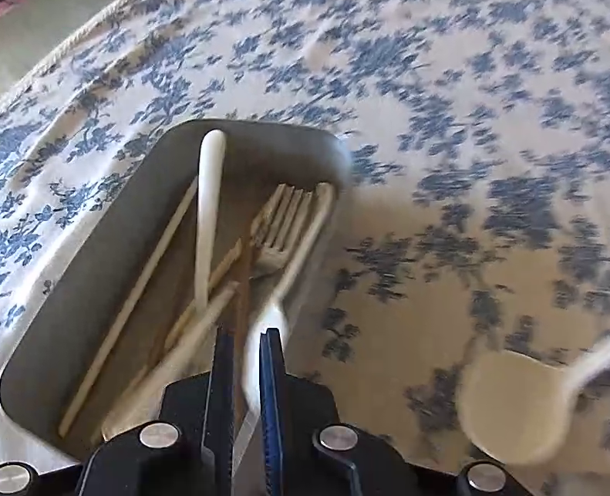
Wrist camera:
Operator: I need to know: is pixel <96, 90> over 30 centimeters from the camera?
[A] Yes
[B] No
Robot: A
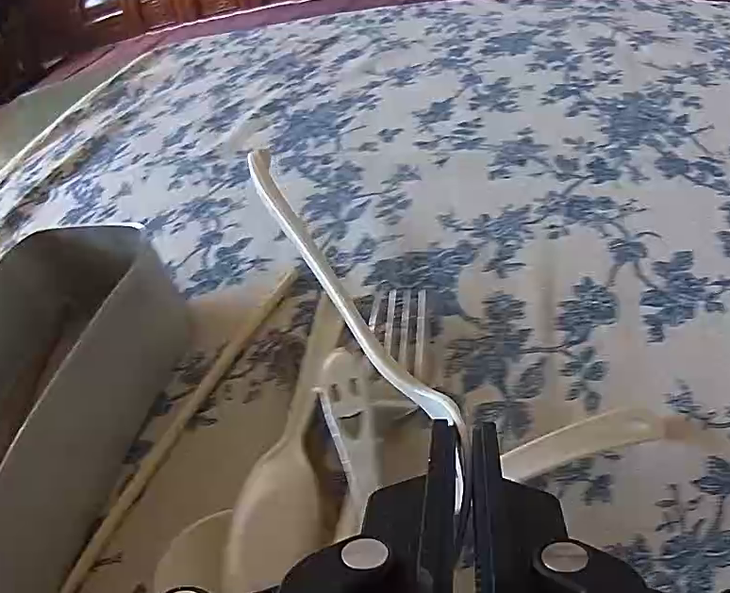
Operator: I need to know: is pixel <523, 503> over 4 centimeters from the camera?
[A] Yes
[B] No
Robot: A
